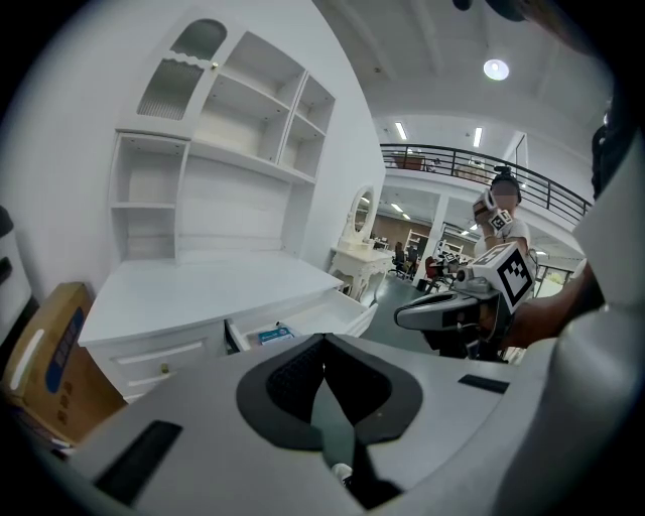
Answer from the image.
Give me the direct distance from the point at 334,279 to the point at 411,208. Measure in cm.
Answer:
562.8 cm
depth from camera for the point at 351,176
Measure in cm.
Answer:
155.7 cm
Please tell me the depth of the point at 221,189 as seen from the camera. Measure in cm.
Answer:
71.9 cm
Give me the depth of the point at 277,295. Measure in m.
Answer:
0.537 m
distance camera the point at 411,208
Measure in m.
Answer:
4.976 m
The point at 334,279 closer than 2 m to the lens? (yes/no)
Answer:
yes
